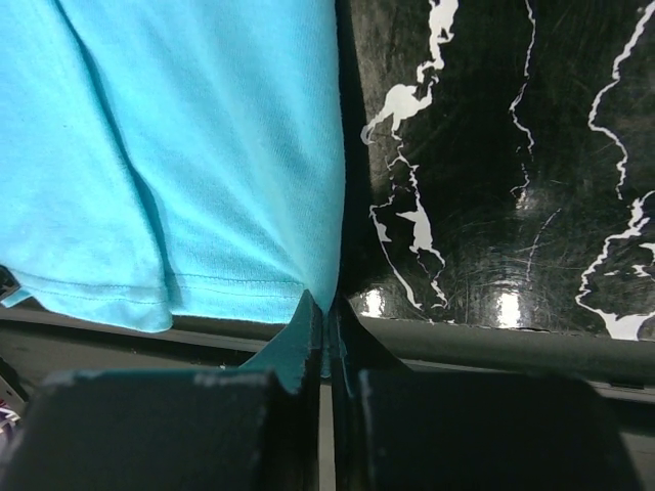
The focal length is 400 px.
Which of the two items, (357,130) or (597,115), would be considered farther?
(357,130)

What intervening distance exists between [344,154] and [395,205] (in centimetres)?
2.3

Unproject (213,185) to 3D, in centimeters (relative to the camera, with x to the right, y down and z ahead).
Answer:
(-4.0, -2.2, 13.5)

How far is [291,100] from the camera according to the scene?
0.107m

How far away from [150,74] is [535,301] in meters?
0.139

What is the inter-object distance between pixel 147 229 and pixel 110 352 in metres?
0.128

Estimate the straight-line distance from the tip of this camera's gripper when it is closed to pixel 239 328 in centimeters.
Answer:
6.3

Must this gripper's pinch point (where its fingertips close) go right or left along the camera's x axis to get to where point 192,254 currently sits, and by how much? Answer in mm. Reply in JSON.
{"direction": "left", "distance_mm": 52}

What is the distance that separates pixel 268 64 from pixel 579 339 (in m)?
0.128

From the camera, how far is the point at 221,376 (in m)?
0.034

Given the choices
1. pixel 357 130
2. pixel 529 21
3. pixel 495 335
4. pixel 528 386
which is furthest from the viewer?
pixel 495 335

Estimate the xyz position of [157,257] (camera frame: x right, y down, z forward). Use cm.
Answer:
(-6.9, 0.3, 15.7)

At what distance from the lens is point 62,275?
18.5 centimetres

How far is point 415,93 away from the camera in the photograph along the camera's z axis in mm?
105

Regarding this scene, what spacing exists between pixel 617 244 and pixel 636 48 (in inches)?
1.96

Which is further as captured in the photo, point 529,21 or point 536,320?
point 536,320

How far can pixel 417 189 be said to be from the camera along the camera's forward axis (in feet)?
0.391

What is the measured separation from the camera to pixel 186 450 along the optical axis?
0.099 ft

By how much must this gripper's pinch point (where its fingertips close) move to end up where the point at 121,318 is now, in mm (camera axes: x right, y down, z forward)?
(-94, 12, 32)

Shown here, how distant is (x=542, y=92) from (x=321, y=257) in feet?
0.245

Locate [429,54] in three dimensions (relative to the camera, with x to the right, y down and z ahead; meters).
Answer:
(0.024, -0.048, 0.098)

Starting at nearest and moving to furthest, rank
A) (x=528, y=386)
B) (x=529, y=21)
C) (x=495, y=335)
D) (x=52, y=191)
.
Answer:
1. (x=528, y=386)
2. (x=529, y=21)
3. (x=495, y=335)
4. (x=52, y=191)

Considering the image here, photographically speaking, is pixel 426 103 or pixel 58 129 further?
pixel 58 129

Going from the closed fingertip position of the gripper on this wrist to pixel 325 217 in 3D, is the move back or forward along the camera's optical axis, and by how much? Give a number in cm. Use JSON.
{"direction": "back", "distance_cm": 2.8}

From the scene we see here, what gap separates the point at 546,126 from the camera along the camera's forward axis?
99 millimetres

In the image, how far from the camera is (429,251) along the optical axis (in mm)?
130

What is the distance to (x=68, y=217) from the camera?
16.5 cm
